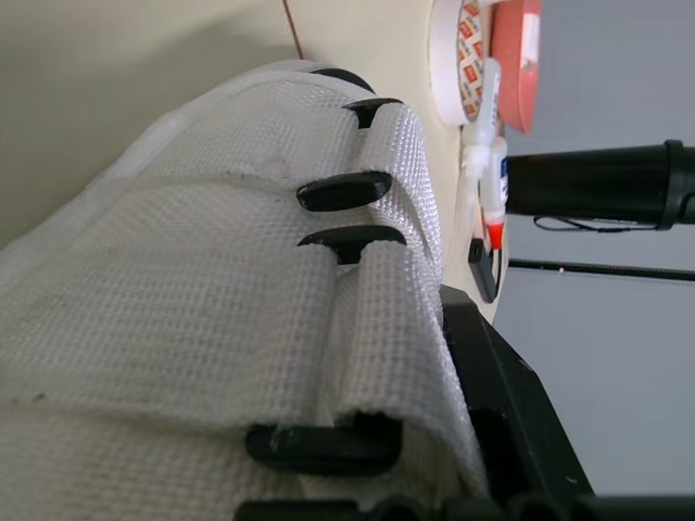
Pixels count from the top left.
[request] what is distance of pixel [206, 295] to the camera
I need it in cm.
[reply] I'd say 6.4 centimetres.
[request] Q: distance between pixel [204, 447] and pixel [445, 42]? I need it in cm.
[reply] About 31.3 centimetres, straight-line.
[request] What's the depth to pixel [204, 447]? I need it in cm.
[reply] It's roughly 6.2 centimetres from the lens.
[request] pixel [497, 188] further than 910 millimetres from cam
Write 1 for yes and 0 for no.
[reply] 0
